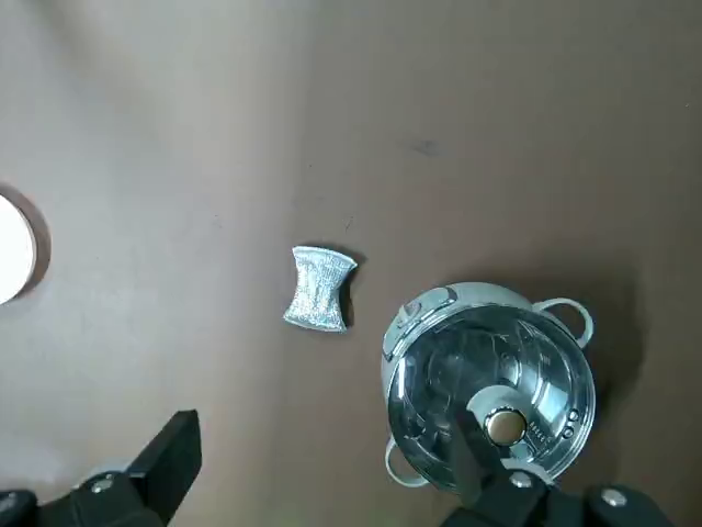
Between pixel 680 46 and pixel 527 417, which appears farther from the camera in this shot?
pixel 680 46

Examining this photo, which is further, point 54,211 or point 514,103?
point 54,211

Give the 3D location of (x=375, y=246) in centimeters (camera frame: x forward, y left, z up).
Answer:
(61.3, -3.3, 2.7)

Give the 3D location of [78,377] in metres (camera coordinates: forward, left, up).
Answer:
(0.665, 0.432, -0.176)

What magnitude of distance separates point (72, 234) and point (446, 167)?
56.3 centimetres

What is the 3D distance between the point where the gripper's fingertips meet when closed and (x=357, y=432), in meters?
0.536

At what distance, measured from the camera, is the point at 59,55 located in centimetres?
60.3

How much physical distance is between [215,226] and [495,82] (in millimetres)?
442

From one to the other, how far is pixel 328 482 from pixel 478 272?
0.401 metres

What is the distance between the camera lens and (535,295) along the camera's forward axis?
61.0 centimetres

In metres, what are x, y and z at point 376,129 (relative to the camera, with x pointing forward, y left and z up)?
(0.592, -0.034, 0.190)

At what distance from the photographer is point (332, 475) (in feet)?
2.179

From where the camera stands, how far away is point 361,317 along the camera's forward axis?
628 millimetres

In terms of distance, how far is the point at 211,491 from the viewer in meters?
0.679

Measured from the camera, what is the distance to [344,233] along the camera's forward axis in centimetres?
61.3

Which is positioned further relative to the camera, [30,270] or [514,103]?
[30,270]

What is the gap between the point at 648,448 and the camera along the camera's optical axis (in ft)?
2.068

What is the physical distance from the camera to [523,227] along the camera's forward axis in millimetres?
599

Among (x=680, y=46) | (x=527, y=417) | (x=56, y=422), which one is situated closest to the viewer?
(x=527, y=417)

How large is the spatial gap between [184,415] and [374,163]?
0.511 metres

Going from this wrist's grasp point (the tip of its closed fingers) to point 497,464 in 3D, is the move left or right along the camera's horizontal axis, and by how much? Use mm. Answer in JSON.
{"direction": "right", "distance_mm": 45}

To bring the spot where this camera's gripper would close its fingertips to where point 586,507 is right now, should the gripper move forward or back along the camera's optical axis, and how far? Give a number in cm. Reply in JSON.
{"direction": "back", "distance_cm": 6.3}

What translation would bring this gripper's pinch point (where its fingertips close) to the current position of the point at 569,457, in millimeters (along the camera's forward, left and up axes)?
(332, -260, -168)

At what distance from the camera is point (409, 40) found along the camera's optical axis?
0.574m

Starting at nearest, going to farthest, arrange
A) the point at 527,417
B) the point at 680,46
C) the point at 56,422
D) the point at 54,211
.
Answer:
the point at 527,417
the point at 680,46
the point at 54,211
the point at 56,422

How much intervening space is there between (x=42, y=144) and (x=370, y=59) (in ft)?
1.621

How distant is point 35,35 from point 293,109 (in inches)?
15.07
